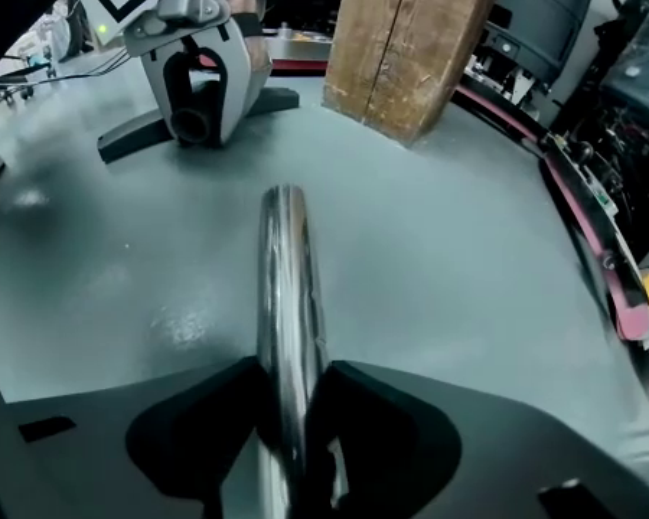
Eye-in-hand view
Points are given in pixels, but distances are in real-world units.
**Question:** What distance separates point <126, 189> from point <427, 317>?
**Answer:** Approximately 27.7 cm.

**Question:** Tell me the distance from the viewpoint to point <292, 111>.
**Answer:** Approximately 26.9 cm.

**Question:** Length of the straight line joining point <147, 353> and point <325, 240>?
**Answer:** Approximately 14.1 cm.

**Question:** How far away does point <427, 317> sit from the point where this was shot?
**Answer:** Approximately 15.1 cm.

**Question:** I want to know how far point <126, 189> is from the camera.
**Answer:** Approximately 14.6 cm.

